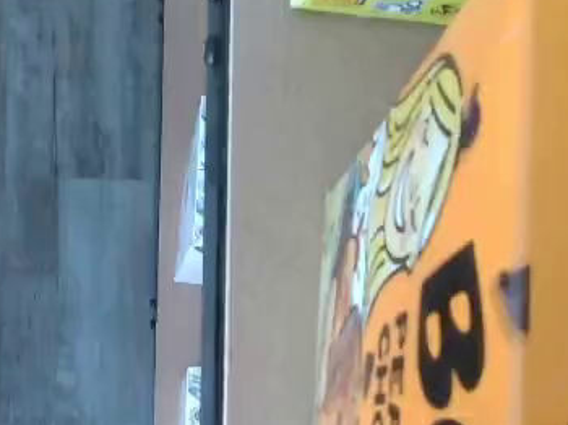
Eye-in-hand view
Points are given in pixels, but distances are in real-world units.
the point at x=38, y=18 to the point at x=291, y=214 straight line - 82.0 cm
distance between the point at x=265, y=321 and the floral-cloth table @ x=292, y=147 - not found
distance camera to the tan shelf board @ x=275, y=292 - 26.0 cm
the orange box @ x=565, y=292 z-depth - 11.2 cm
measured distance the point at x=367, y=362 to the point at x=8, y=109 - 86.9 cm
